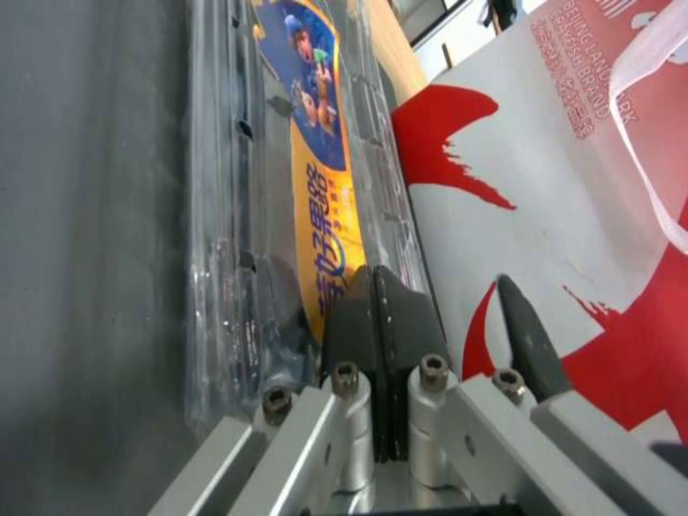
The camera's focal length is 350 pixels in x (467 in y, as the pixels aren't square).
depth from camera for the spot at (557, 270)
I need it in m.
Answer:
~0.254 meters
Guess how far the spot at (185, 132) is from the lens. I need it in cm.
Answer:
~13.1 centimeters
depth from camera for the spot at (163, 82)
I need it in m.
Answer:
~0.128 meters
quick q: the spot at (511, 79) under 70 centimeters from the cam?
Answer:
yes
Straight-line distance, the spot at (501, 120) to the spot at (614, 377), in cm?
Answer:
~16.9 centimeters
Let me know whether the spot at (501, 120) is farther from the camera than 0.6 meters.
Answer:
no
